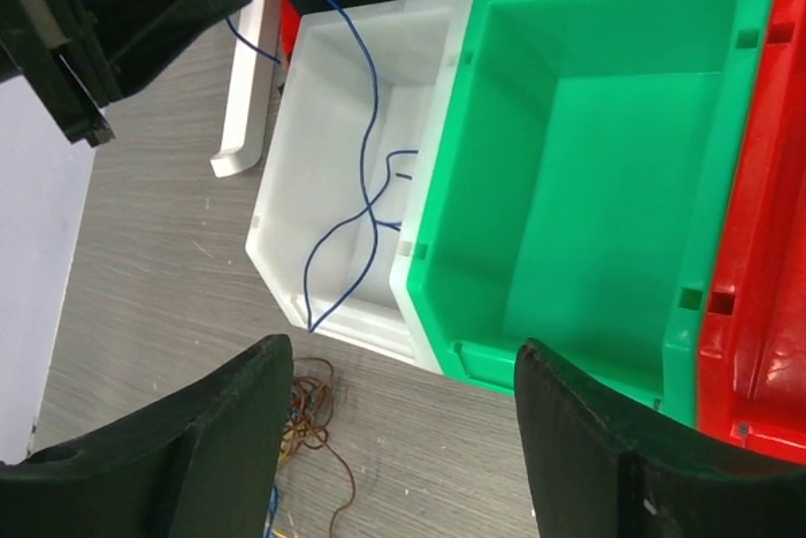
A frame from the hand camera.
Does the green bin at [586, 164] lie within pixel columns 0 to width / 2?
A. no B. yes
A.
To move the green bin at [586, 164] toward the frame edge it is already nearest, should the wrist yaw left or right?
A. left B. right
A.
